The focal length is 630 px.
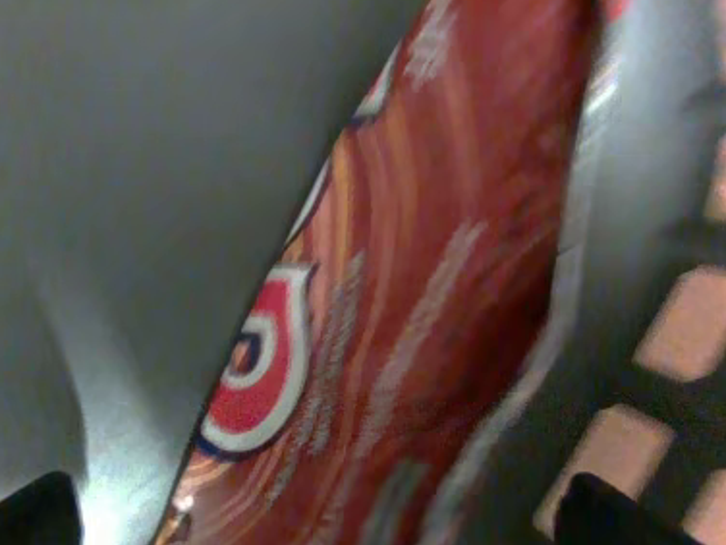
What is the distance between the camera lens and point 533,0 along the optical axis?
3.84 inches

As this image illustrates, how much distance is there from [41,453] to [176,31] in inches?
2.67

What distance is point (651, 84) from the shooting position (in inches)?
4.78

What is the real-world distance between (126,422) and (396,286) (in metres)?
0.049

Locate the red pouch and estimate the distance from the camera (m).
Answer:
(410,306), 0.102 m

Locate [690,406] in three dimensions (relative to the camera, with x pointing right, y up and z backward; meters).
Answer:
(0.055, -0.023, -0.109)

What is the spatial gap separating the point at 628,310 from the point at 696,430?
2.5 centimetres

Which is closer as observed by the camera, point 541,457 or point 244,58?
point 244,58

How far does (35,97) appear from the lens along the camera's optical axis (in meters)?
0.085

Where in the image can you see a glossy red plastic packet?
[371,364]

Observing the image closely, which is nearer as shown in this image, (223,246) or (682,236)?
(223,246)

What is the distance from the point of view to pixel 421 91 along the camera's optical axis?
98 millimetres

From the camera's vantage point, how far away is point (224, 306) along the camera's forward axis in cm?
10.1

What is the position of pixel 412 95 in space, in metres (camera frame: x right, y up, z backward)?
(0.007, 0.027, -0.098)

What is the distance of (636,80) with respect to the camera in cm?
12.1

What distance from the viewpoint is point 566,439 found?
125 millimetres

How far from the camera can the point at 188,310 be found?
99 millimetres

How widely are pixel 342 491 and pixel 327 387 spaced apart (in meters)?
0.017
